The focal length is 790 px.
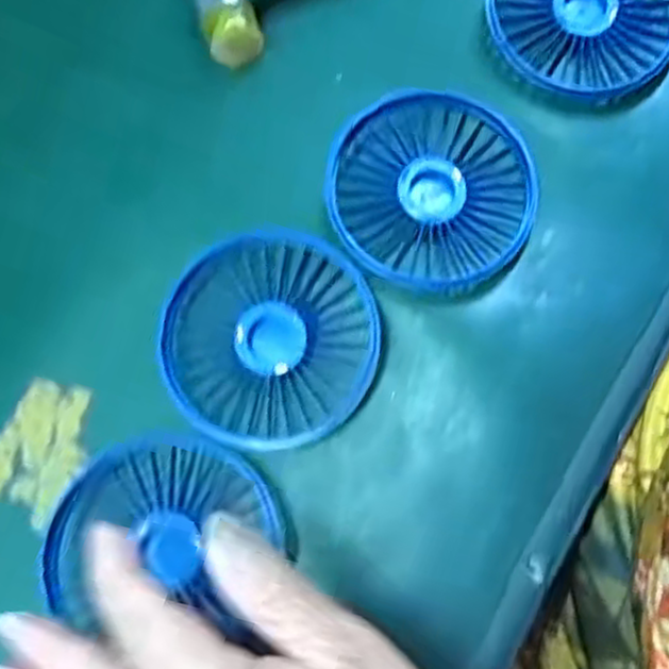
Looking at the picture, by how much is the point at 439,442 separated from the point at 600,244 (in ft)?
0.381

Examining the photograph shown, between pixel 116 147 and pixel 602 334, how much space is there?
0.242 meters

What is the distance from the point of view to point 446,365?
337 millimetres

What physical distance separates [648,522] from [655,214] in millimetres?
153

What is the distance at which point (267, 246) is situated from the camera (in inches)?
13.27

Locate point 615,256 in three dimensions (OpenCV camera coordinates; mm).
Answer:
(128, -35, 342)

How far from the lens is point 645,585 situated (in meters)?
0.246

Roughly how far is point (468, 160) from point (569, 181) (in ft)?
0.156

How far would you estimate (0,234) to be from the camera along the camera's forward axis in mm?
400

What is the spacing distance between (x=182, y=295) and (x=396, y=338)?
9.0 centimetres

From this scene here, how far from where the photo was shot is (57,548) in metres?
0.321

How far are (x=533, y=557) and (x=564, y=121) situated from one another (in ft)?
0.633

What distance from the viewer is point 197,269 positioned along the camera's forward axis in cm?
34.2

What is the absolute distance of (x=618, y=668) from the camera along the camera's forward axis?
34.4 cm

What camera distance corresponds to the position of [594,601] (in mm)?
351

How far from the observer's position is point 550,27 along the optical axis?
1.129ft

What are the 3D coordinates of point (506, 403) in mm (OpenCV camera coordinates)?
(76, 30, 332)

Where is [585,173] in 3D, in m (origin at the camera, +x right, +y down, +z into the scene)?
(0.116, -0.073, 0.348)
